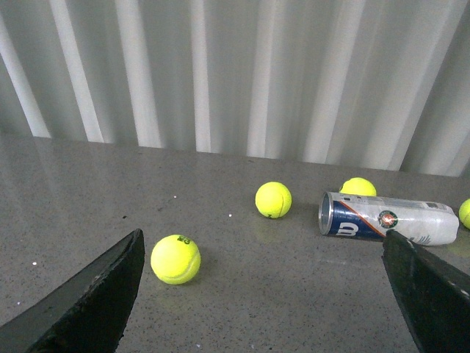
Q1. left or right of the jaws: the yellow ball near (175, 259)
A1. Left, no doubt.

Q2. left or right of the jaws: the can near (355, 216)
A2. Right, no doubt.

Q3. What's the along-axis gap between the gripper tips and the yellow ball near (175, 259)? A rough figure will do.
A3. 8 in forward.

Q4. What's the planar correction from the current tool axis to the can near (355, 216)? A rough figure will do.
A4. Go 7 in right and 9 in down.

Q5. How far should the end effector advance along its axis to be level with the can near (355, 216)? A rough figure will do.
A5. Estimated 12 in.

